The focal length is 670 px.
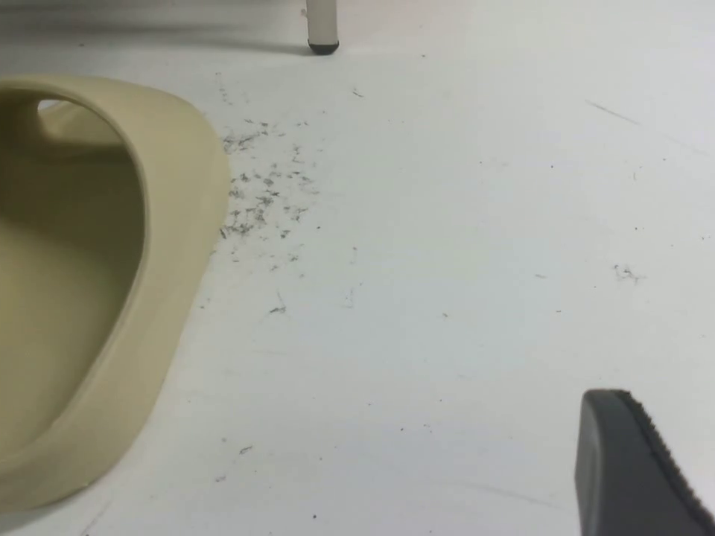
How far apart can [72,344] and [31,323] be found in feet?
0.077

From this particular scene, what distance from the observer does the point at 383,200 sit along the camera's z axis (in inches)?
15.24

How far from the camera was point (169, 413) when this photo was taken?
0.296 m

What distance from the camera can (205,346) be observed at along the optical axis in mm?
321

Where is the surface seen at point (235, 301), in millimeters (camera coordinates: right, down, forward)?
(-60, 17, 340)

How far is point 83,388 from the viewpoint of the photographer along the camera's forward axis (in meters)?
0.244

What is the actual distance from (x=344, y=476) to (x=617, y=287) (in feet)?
0.536

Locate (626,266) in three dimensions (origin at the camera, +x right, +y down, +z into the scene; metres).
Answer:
(0.138, -0.001, 0.338)

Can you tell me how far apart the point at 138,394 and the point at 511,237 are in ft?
0.655

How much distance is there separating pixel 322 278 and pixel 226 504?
123mm

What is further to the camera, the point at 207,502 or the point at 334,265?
the point at 334,265

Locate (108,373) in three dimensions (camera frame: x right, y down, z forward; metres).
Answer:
(-0.089, 0.038, 0.250)

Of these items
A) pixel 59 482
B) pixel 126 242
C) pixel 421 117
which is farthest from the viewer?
pixel 421 117

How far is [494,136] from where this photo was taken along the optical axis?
16.71 inches

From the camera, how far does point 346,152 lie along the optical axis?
1.388ft

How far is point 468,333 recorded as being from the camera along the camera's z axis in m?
0.315

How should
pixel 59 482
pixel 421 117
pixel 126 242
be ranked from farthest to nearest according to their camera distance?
pixel 421 117 → pixel 126 242 → pixel 59 482

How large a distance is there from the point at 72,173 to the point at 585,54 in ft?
1.161

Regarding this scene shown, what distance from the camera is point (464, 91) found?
46.5 cm

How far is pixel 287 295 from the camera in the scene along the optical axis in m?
0.341

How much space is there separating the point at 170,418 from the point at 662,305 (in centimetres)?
23.3

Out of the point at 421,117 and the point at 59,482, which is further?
the point at 421,117
